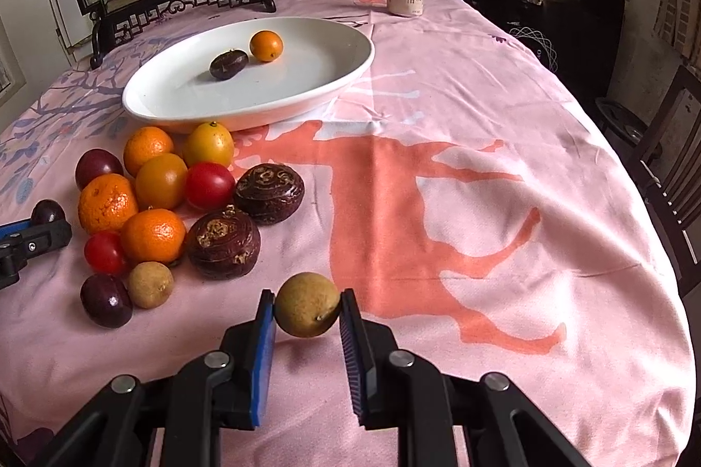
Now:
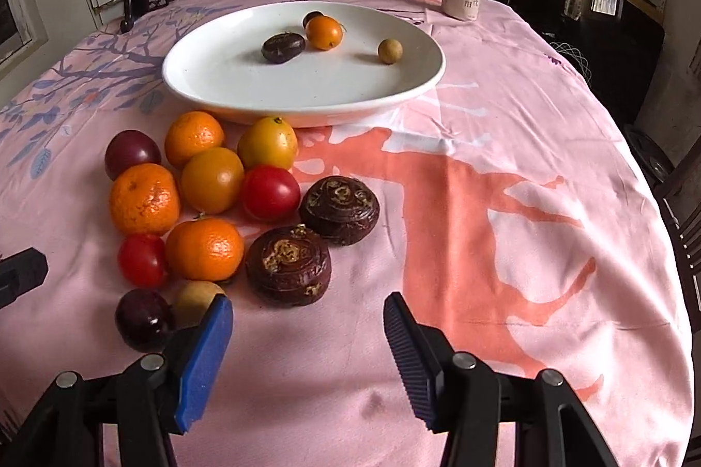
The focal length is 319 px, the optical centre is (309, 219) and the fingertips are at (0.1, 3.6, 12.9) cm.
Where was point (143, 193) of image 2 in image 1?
[104, 197]
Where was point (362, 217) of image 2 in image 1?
[284, 194]
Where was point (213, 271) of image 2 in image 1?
[157, 251]
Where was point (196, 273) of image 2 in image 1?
[143, 254]
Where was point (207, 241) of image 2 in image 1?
[149, 225]
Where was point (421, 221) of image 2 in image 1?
[348, 195]
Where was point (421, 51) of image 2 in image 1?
[352, 47]
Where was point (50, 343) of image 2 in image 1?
[31, 333]
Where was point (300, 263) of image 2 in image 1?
[228, 236]
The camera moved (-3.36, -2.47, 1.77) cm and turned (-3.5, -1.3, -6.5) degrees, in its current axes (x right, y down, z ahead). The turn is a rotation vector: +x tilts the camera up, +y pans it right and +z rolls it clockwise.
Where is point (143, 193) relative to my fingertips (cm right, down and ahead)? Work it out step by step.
In image 1: (104, 197)
Lens distortion: too large to triangulate
Depth by eye ≈ 15.3 cm
Right of the camera ≈ -8.8 cm
Down from the camera ≈ -1.3 cm
Offset = (right, down, depth) - fingertips = (-8.8, -1.3, 15.3) - (0.1, 3.6, 12.9) = (-8.9, -4.9, 2.4) cm
If I closed now, would that point be between the fingertips? no
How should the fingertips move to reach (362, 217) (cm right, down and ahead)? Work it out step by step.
In image 1: (284, 194)
Lens distortion: small
With the camera's turn undone = (284, 194) rotated by (3.5, 1.3, 6.5) degrees = (295, 172)
Parallax in x = 295 - 362 = -67 px
Pixels from centre = 295 - 309 = -14 px
Depth = (focal length × move right - pixels from centre × move ahead) / parallax = (319 × (-3.36) - (-14) × 1.77) / (-67) = (-1071.84 - (-24.78)) / (-67) = -1047.06 / (-67) = 15.6 cm
Right of the camera = (x - centre x) × depth / focal length = (362 - 309) × 15.6 / 319 = 2.6 cm
Down from the camera = (y - centre y) × depth / focal length = (217 - 219) × 15.6 / 319 = -0.1 cm
Offset = (right, down, depth) - fingertips = (2.6, -0.1, 15.6) - (0.1, 3.6, 12.9) = (2.5, -3.7, 2.7) cm
If I closed now, would that point be between the fingertips? no
